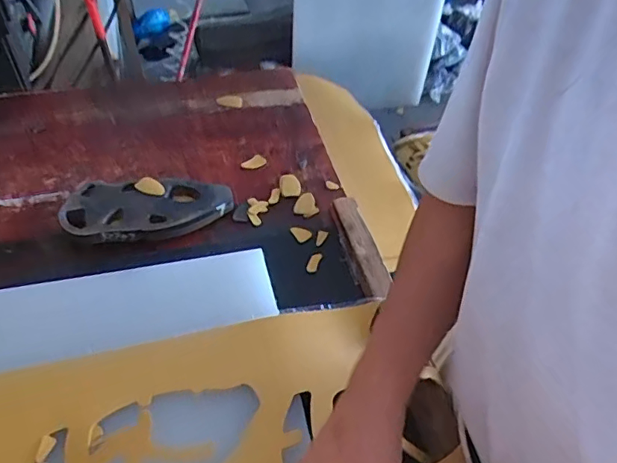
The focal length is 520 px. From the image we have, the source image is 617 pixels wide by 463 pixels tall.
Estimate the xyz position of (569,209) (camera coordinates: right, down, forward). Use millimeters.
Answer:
(134, -11, 266)

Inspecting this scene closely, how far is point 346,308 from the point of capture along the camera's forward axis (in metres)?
0.592

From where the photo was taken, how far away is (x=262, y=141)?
0.801 metres

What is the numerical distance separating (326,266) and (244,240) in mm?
115

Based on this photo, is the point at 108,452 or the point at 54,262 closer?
the point at 108,452

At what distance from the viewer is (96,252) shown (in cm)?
63.7

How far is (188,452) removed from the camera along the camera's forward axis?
18.35 inches

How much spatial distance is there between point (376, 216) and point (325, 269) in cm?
168.5

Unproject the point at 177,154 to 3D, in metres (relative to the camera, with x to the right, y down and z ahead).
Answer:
(-0.198, -0.116, 0.781)

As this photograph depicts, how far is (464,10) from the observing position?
2.454 meters

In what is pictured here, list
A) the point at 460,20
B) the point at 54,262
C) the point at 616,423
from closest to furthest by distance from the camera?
1. the point at 616,423
2. the point at 54,262
3. the point at 460,20

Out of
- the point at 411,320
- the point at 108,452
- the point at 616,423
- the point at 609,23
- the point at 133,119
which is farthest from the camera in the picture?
the point at 133,119

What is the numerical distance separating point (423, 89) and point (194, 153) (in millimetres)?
1805

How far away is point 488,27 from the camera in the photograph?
0.335 m

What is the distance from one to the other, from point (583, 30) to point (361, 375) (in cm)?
27.6

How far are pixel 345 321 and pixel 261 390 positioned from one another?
4.85 inches

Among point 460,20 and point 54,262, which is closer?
point 54,262

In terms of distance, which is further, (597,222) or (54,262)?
(54,262)

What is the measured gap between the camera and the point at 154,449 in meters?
0.463

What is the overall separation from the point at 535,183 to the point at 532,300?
70 mm

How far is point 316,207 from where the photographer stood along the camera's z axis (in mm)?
718

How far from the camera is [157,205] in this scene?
671 millimetres

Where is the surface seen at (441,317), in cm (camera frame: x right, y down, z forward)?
(10.6, 6.8, 41.1)
